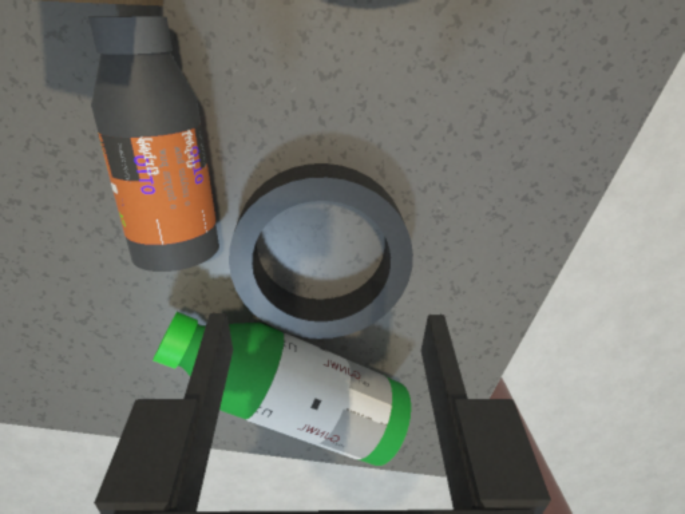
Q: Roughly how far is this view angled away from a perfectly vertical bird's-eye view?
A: 29°.
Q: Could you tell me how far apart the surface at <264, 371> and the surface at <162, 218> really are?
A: 10.0 centimetres.
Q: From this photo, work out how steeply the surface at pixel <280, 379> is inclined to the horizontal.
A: 43°.
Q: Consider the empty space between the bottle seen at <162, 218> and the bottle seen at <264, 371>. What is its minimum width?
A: 3.9 centimetres.
